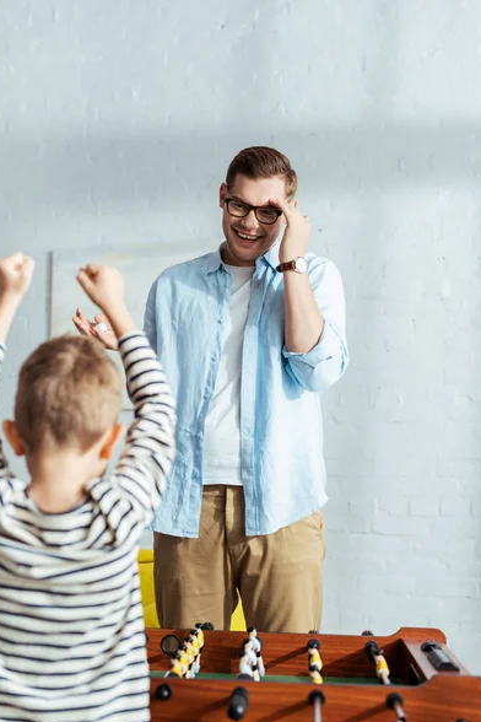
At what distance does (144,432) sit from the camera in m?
1.24

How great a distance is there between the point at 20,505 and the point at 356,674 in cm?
77

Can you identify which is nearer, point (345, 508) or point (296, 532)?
point (296, 532)

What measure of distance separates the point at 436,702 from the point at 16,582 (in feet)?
2.15

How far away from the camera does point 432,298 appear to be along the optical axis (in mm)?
3307

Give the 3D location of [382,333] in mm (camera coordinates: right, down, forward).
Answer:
(557, -109, 3327)

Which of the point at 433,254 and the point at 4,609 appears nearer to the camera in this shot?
the point at 4,609

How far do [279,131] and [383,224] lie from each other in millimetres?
558

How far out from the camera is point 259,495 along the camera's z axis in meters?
1.96

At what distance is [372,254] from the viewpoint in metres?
3.33

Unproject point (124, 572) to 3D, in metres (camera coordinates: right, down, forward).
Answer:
(-0.16, 0.29, 1.18)

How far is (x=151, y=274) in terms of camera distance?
137 inches

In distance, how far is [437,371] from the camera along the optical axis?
3300mm

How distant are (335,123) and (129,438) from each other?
2.41 m

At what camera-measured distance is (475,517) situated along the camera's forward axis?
328 cm

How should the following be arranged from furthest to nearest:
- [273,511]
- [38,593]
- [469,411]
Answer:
[469,411], [273,511], [38,593]

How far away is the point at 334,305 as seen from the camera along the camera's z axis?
2.10 meters

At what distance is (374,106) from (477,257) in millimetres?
720

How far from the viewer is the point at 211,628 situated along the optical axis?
166cm

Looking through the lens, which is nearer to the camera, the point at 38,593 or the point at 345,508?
the point at 38,593

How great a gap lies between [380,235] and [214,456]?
63.7 inches

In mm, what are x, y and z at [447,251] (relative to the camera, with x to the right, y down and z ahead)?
(808, -429, 3307)

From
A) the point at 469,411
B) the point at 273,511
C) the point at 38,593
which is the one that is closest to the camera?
the point at 38,593
